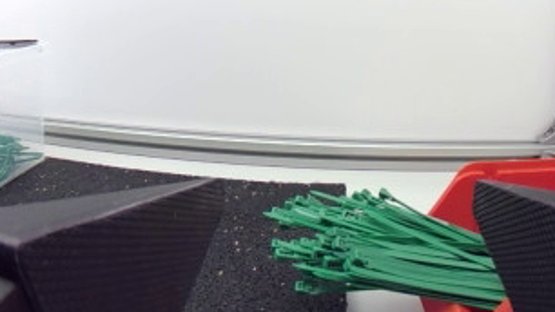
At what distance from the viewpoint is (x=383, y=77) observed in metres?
0.598

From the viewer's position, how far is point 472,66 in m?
0.568

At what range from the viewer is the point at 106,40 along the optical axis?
650 mm

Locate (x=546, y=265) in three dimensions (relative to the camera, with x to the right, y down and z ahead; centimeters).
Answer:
(4.9, 2.3, 6.5)

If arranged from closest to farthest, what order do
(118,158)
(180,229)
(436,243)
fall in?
(180,229) → (436,243) → (118,158)

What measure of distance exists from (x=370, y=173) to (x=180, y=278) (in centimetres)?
52.5

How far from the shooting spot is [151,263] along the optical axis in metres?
0.078

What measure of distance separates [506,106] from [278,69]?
36.9 cm

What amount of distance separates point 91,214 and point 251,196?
0.445m

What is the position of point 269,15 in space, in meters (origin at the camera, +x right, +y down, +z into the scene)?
(-0.016, -0.208, 0.593)

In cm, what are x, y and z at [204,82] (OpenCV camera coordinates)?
(-11.9, -11.4, 64.8)

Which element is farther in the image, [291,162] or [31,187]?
[291,162]

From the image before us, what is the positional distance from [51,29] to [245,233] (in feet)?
1.774

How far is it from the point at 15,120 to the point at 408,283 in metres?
0.543

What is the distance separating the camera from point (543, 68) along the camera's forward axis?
0.546 metres

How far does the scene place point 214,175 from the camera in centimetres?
59.3

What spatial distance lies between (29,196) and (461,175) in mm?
506

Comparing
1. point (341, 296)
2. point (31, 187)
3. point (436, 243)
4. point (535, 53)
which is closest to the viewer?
point (436, 243)

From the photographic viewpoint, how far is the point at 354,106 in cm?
62.2

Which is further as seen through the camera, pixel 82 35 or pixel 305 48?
pixel 82 35

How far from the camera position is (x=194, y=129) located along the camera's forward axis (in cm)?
66.7

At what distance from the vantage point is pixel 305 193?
0.509 metres

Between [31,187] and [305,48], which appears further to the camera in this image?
[305,48]
